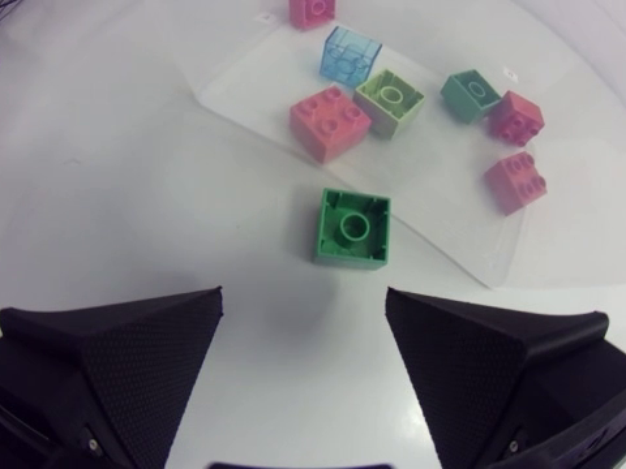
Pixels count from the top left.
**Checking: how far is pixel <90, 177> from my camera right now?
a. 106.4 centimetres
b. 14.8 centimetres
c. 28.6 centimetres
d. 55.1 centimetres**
b. 14.8 centimetres

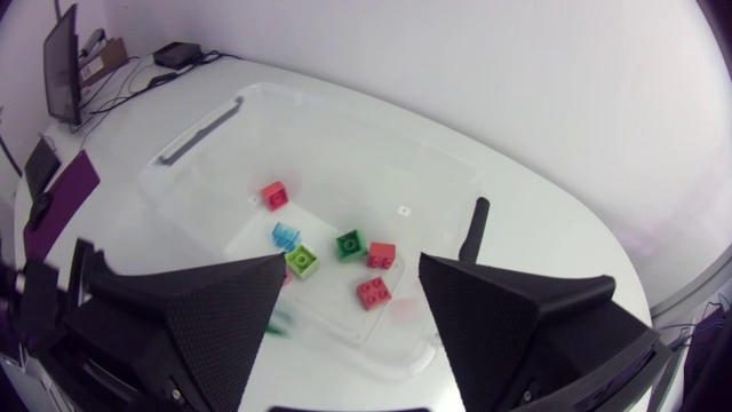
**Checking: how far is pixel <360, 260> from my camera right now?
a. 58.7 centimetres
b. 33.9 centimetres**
b. 33.9 centimetres

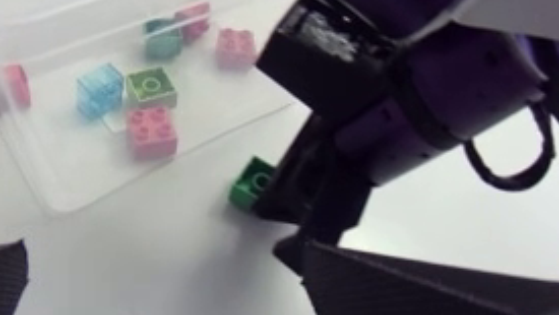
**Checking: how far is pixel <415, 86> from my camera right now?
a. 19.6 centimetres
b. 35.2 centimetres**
a. 19.6 centimetres

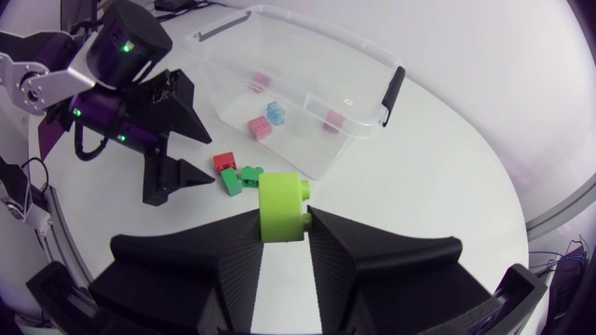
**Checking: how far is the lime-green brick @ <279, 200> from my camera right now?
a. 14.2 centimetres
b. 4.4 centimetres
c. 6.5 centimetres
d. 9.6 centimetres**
d. 9.6 centimetres

